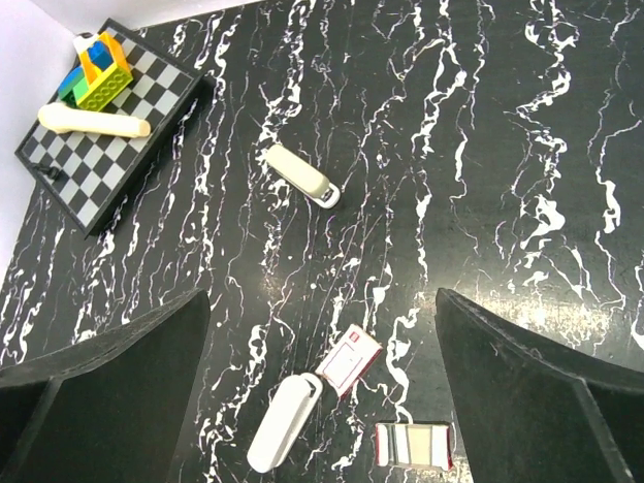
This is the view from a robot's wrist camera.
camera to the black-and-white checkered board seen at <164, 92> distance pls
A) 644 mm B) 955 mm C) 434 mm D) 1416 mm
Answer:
A
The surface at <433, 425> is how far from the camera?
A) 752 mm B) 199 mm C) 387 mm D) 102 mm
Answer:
C
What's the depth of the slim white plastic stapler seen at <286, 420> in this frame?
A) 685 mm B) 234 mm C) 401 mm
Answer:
C
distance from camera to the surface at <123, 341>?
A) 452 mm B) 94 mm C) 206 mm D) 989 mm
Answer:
B
